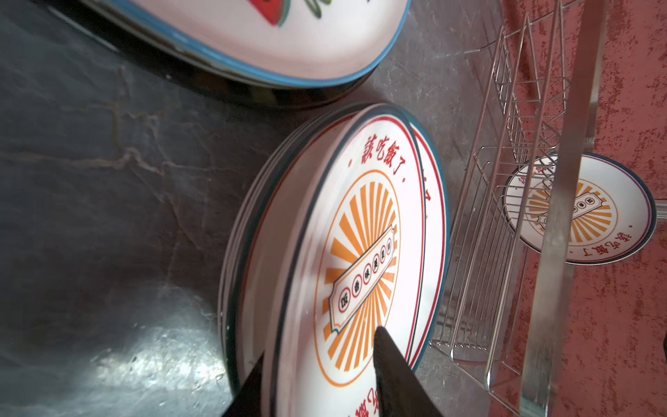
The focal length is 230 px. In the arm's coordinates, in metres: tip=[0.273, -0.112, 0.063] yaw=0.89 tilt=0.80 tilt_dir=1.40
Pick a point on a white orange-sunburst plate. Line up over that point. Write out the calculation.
White orange-sunburst plate: pixel (364, 194)
Spot straight below the gripper: (314, 331)
Offset right in the image ≈ 0.047 m
Offset up in the image ≈ 0.053 m
Image right, in the arm's axes = (cos(yaw), sin(yaw)) = (cos(0.89), sin(0.89)) = (0.629, 0.777)
Image up, in the arm's axes = (-sin(yaw), cos(yaw)) = (-0.777, 0.629)
Move = offset right × image right + offset up × image up = 0.047 × (0.629, 0.777) + 0.053 × (-0.777, 0.629) = (-0.012, 0.070) m
Goal = tip + move = (0.273, -0.112) + (-0.012, 0.070) = (0.261, -0.042) m
Length of the move = √((-0.012)² + 0.070²) = 0.071 m
Lined up before moving (within 0.02 m)? 0.071 ≥ 0.02, so no
